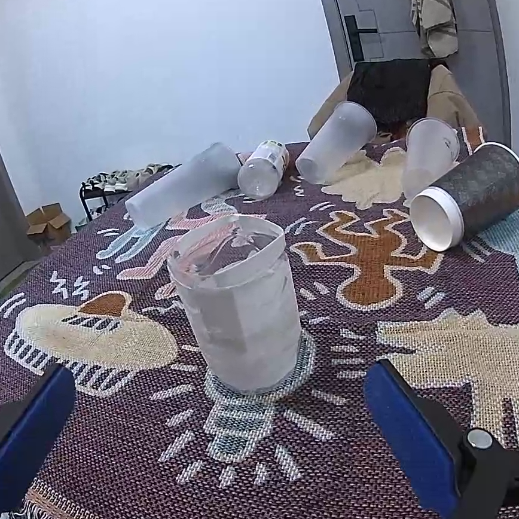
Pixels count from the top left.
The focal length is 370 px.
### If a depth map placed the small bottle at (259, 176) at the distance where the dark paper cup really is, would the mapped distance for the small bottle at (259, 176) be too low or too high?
too low

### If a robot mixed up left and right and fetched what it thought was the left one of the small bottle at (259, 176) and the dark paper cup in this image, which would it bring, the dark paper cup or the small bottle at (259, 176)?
the dark paper cup

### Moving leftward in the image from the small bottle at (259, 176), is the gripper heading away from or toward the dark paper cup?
away from

